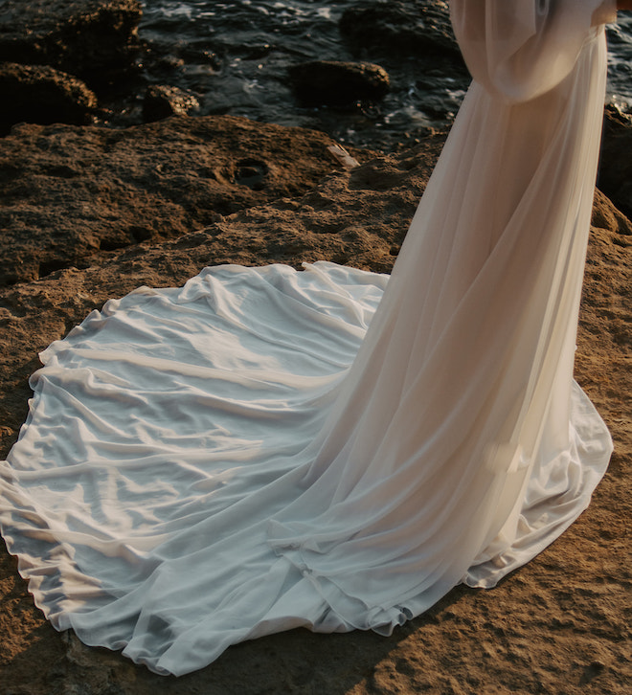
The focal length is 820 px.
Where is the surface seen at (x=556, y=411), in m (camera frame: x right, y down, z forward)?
(0.90, 0.24, 3.07)

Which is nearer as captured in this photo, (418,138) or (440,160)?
(440,160)

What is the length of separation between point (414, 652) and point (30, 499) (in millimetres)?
1502

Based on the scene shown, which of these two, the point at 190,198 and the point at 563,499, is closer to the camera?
the point at 563,499

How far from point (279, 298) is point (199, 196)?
4.97ft

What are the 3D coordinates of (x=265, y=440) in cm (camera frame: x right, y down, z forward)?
(-20, 37, 327)

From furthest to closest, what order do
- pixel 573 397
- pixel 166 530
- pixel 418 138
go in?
1. pixel 418 138
2. pixel 573 397
3. pixel 166 530

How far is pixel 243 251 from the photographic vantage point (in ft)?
15.3

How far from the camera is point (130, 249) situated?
189 inches

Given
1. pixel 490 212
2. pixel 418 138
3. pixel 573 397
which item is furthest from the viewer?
pixel 418 138

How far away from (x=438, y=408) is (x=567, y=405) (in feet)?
2.66

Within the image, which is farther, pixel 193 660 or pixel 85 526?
pixel 85 526

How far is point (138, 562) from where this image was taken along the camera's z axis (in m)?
2.74

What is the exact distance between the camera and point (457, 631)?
2.53m

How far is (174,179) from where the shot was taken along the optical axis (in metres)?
5.54

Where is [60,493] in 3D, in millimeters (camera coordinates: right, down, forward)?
(-966, 553, 3105)

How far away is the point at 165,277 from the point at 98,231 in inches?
31.2

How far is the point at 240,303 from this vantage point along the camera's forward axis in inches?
165

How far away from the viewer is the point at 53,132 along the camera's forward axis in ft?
20.1

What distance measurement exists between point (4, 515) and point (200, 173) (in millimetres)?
3264

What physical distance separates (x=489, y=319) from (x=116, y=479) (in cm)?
160

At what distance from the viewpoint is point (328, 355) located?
3.85 meters

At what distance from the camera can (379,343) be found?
9.11ft
